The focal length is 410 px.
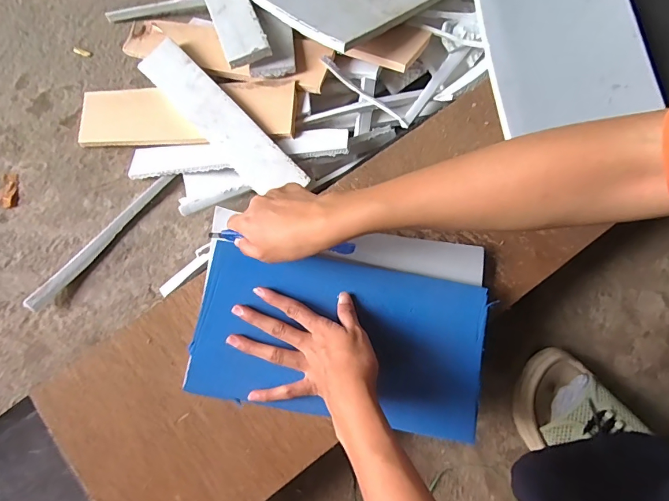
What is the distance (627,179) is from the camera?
23.8 cm

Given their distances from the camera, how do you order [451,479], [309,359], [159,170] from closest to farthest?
[309,359], [451,479], [159,170]

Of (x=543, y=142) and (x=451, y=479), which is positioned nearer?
(x=543, y=142)

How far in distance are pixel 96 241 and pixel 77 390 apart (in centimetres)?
17.9

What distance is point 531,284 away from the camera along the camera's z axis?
453mm

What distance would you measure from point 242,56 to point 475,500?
583mm

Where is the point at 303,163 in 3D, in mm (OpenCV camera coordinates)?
(-39, -107, 502)

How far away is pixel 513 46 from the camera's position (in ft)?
1.59

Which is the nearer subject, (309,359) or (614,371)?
(309,359)

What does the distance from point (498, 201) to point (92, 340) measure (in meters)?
0.48

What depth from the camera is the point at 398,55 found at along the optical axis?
534 mm

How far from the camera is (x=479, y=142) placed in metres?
0.48

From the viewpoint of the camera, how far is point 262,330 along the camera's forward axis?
39.9 cm

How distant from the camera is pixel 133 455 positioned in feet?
1.31

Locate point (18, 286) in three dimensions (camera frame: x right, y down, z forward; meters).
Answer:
(-0.385, 0.044, 0.500)

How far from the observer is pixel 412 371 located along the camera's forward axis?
40.4 cm

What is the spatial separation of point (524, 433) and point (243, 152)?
45.7 cm

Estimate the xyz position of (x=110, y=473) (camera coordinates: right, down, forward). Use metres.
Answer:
(-0.216, 0.215, 0.396)

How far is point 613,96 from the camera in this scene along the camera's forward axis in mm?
477

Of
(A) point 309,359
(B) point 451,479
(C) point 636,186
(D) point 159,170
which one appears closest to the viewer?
(C) point 636,186

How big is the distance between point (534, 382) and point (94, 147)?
0.61 meters

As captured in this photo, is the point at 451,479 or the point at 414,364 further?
the point at 451,479

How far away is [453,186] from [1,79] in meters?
0.64
